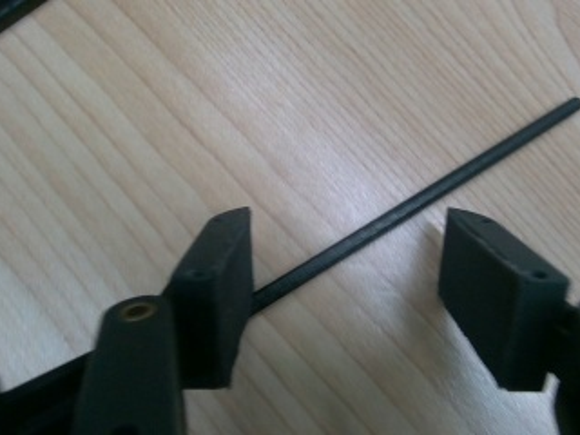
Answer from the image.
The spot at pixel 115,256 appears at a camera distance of 0.113 m.
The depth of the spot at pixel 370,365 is 0.102 m.
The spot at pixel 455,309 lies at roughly 0.084 m from the camera.
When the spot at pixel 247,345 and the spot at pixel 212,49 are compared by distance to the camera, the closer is the spot at pixel 247,345.
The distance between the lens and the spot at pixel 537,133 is 0.113 m.
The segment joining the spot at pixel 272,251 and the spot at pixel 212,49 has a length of 0.068 m.
